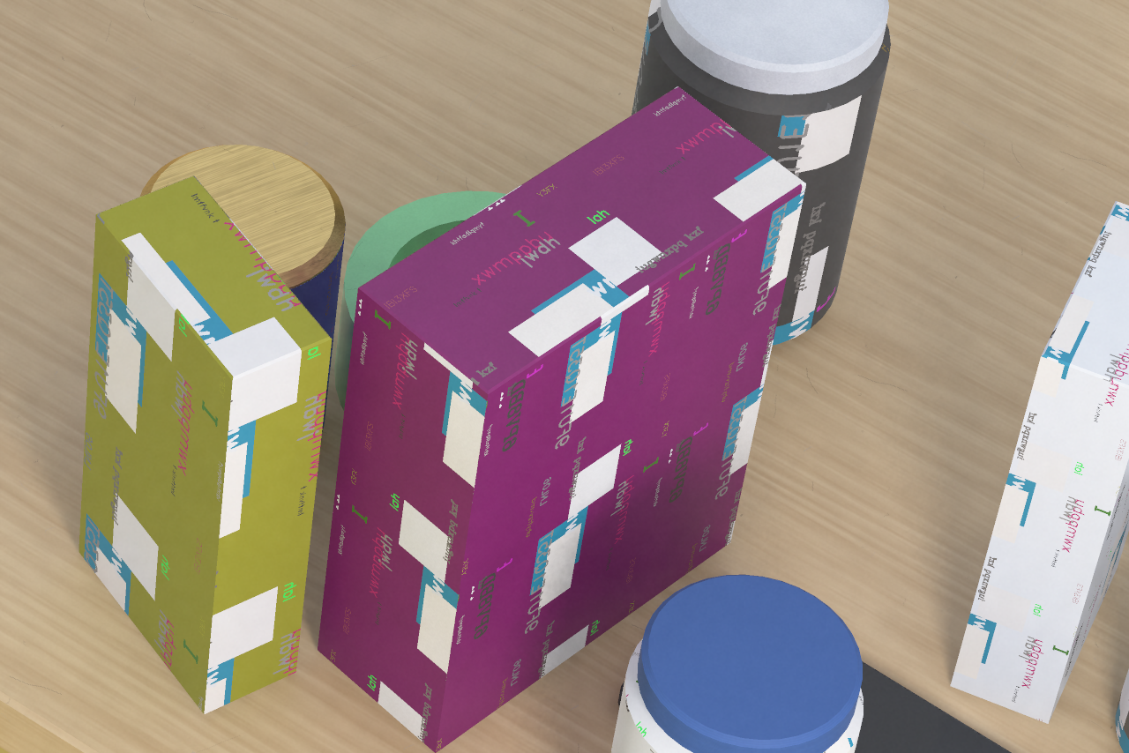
I'd like to know the distance between the box at <200, 441> and point <569, 42>. A rough figure will do.
Answer: roughly 0.4 m
When you look at this photo, can you tell me which of the two, the box at <200, 441> or point <1023, 316>, is positioned farther away from the camera that took it?
Answer: Point <1023, 316>, I'd say.
Estimate the real-world distance between point <1023, 316> and point <110, 295>. A rough figure will do.
Answer: Close to 0.4 m.
I'd like to know the distance between point <435, 463> and point <675, 370>. A rough figure will do.
Answer: Approximately 0.1 m.
Estimate the distance between the camera and point <110, 295>. A rough figure will do.
Answer: Roughly 1.5 m from the viewpoint.
